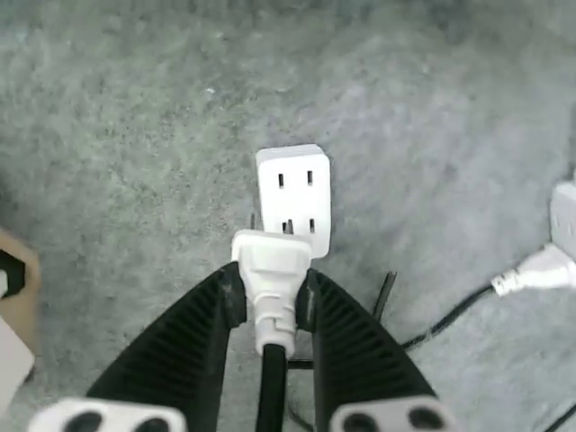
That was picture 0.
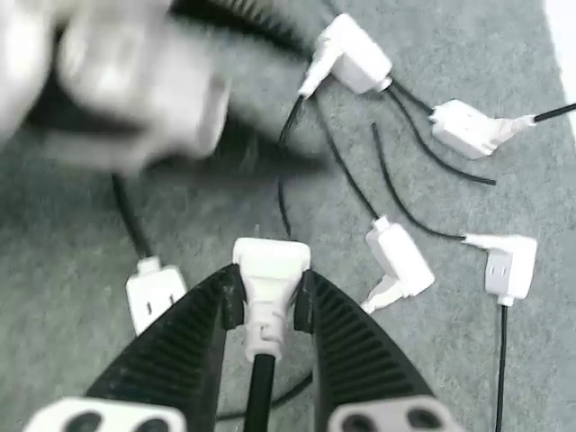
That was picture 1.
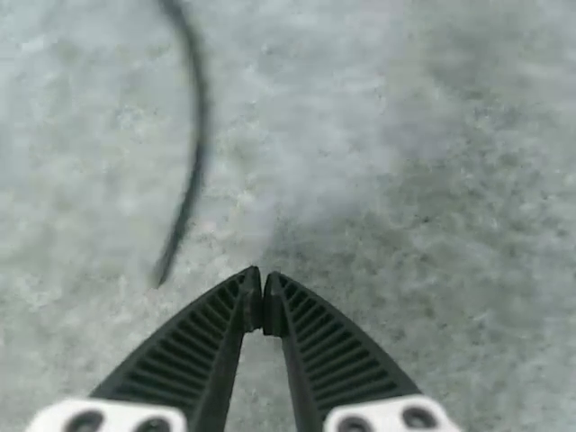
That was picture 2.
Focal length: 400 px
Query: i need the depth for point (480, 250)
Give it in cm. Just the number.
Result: 14.8
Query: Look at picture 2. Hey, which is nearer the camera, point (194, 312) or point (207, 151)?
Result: point (194, 312)
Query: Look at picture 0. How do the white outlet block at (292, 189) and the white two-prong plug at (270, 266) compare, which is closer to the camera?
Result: white two-prong plug
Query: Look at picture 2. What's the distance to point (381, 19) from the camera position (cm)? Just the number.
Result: 14.3
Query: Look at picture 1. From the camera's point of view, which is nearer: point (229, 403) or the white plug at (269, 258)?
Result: white plug at (269, 258)
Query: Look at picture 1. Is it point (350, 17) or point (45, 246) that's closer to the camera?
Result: point (45, 246)
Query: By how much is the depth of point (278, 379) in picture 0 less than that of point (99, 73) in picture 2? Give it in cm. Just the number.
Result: 3.1
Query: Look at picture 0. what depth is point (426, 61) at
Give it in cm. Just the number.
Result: 17.7
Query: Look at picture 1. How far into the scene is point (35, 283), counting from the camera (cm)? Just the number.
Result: 20.9
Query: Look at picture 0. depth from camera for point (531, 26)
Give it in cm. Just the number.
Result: 17.9
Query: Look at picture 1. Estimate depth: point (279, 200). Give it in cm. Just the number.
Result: 26.4
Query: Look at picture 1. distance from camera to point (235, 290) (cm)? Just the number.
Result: 12.2
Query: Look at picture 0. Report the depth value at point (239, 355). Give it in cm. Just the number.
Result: 22.0
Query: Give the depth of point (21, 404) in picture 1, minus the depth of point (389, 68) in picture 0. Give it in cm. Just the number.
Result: 2.7
